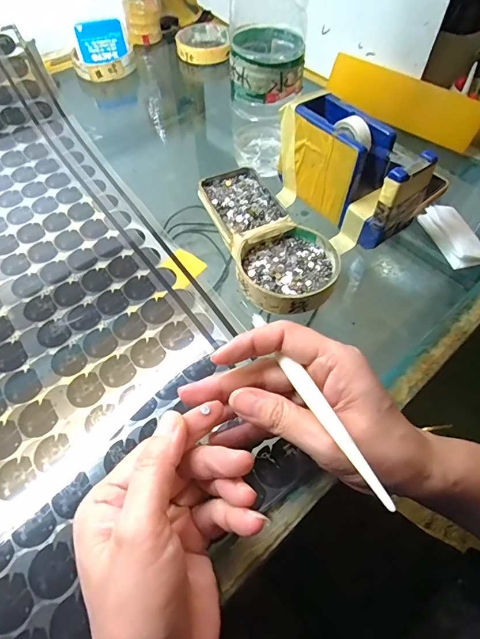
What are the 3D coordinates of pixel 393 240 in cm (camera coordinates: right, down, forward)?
(22.7, -11.6, 57.9)

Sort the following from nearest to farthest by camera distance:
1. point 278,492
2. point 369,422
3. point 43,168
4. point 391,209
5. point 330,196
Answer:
point 369,422 → point 278,492 → point 391,209 → point 330,196 → point 43,168

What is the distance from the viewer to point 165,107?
70.7cm

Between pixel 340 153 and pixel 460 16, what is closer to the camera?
pixel 340 153

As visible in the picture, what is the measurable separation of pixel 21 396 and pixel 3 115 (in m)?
0.36

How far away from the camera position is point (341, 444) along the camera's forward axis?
0.603 feet

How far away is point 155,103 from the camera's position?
2.210 ft

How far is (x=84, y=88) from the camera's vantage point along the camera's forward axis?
22.38 inches

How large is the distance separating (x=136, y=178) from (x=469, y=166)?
19.83 inches

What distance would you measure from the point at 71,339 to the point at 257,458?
0.542 feet

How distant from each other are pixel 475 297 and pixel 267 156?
244mm

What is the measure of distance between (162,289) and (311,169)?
17.2 centimetres

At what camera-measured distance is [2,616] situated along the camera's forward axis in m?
0.20

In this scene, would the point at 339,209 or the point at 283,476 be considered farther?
the point at 339,209

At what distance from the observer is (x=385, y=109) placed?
0.48m

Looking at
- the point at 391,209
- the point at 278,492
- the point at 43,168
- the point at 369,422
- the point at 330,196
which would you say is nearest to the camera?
the point at 369,422

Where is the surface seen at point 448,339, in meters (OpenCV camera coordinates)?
(0.163, 0.015, 0.305)

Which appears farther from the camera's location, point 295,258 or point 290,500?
point 295,258

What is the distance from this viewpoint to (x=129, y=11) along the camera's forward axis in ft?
1.85

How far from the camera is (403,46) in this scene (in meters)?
0.44

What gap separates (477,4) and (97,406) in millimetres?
581

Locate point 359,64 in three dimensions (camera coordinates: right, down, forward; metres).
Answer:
(0.143, -0.303, 0.465)

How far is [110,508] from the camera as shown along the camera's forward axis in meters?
0.19
